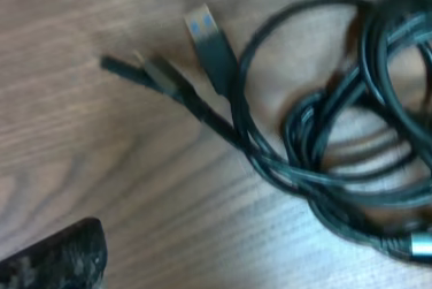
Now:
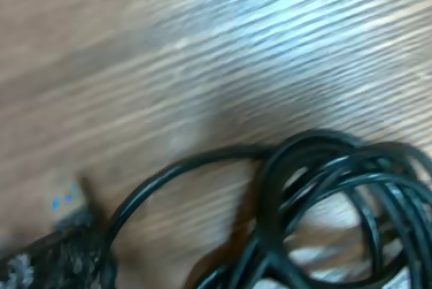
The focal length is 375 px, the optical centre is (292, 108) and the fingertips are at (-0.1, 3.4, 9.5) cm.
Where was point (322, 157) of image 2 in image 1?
[416, 11]
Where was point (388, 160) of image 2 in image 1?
out of view
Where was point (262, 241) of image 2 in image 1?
[363, 71]
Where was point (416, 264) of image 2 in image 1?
out of view
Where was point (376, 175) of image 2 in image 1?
out of view
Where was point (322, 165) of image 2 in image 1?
[414, 17]
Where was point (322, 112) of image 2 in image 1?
out of view
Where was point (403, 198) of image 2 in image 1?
out of view
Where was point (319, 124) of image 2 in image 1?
out of view
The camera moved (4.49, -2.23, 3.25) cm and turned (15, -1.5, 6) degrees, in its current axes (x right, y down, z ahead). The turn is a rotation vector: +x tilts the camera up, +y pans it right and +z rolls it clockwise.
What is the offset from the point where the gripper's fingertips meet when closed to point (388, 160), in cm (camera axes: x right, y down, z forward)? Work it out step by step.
Match in image 1: out of view, so can't triangulate
Depth by eye ~ 14.5 cm
Right of the camera = (x - centre x) * depth / focal length = (388 - 292) * 14.5 / 375 = 3.7 cm
Down from the camera = (y - centre y) * depth / focal length = (160 - 108) * 14.5 / 375 = 2.0 cm
From the fingertips = (right, down, depth) - fingertips = (3.7, 2.0, 14.5) - (-0.1, 3.4, 9.5) = (3.8, -1.4, 5.0) cm
Between the fingers? no
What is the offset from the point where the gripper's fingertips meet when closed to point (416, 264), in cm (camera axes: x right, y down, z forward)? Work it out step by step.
Match in image 1: out of view, so can't triangulate
Depth by eye ~ 14.7 cm
Right of the camera = (x - centre x) * depth / focal length = (416 - 292) * 14.7 / 375 = 4.9 cm
Down from the camera = (y - centre y) * depth / focal length = (264 - 108) * 14.7 / 375 = 6.1 cm
From the fingertips = (right, down, depth) - fingertips = (4.9, 6.1, 14.7) - (-0.1, 3.4, 9.5) = (5.0, 2.7, 5.2) cm
Between the fingers? no
